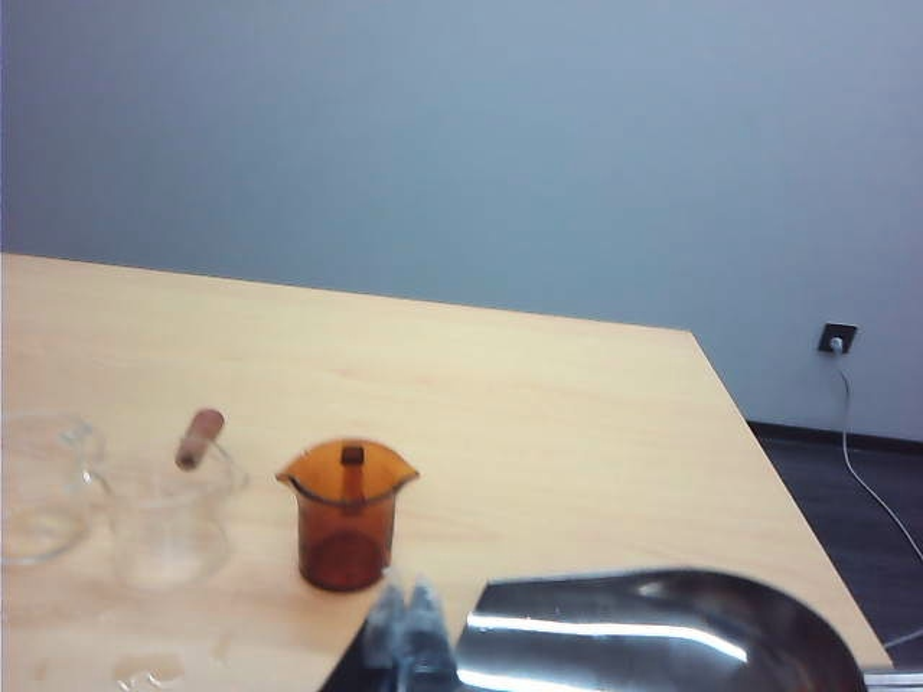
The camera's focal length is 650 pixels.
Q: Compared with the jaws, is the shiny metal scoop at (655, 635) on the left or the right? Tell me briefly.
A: Pretty sure it's right.
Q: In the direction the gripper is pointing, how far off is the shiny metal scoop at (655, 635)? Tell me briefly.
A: Roughly 12.6 centimeters.
